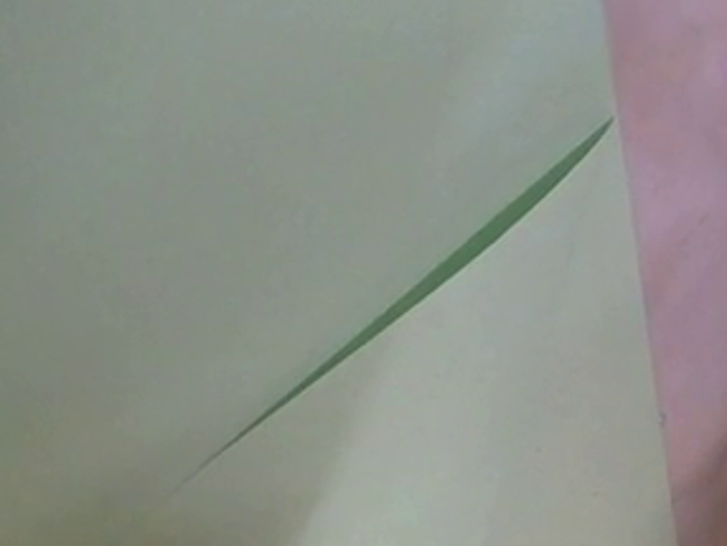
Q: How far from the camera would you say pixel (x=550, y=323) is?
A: 11.9 cm
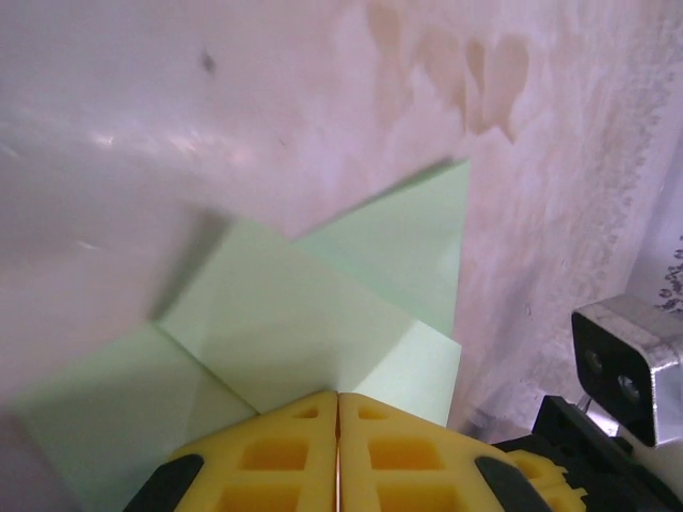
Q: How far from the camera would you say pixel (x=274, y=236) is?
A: 6.9 cm
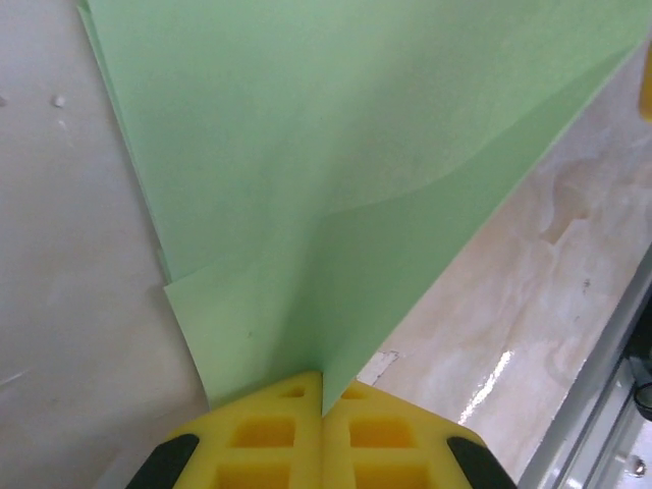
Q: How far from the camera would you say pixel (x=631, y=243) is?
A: 19.3 cm
